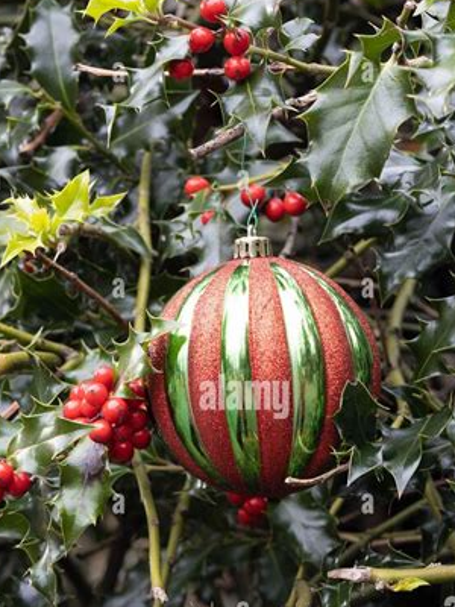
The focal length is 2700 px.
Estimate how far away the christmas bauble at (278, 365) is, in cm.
88.3
